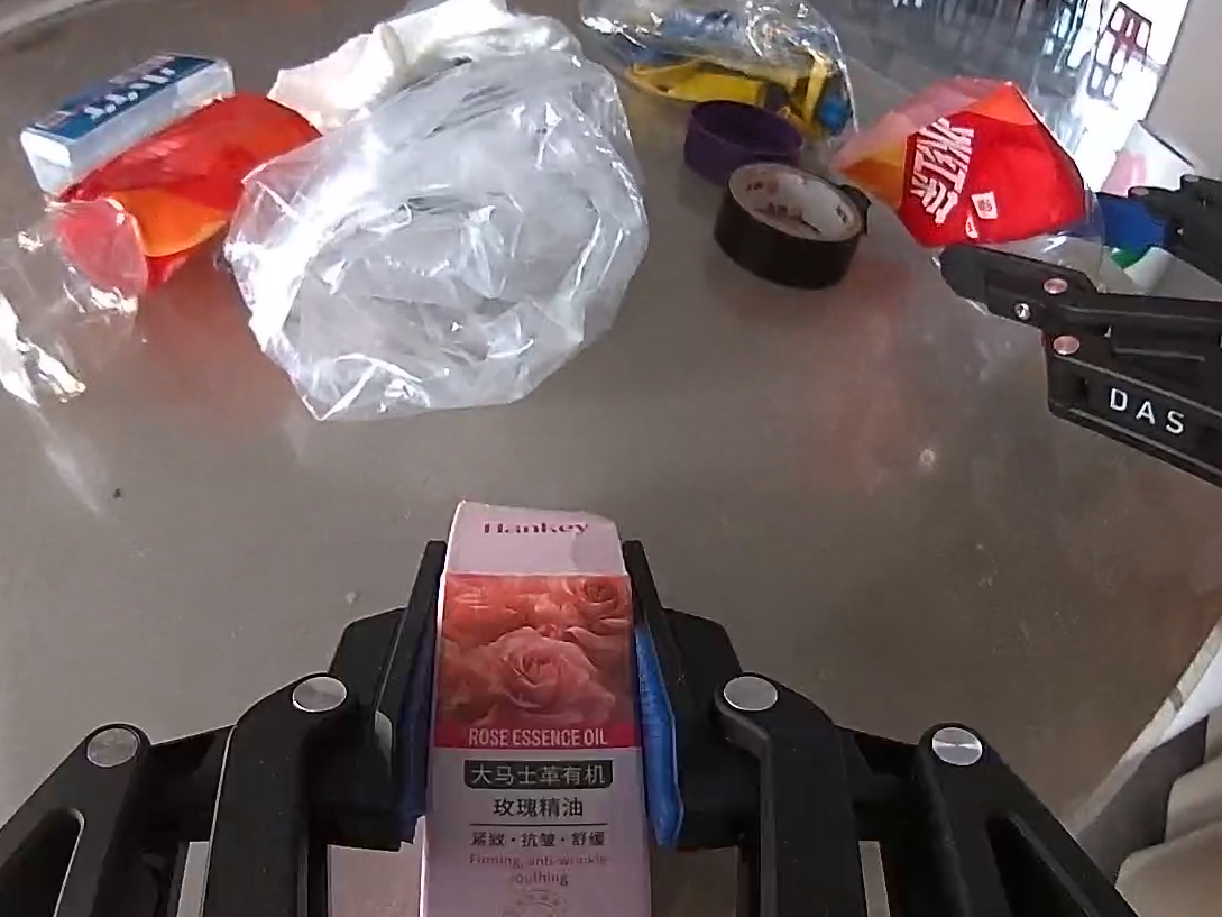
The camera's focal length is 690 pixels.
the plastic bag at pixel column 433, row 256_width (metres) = 0.089
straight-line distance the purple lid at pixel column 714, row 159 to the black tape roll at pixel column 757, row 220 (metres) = 0.054
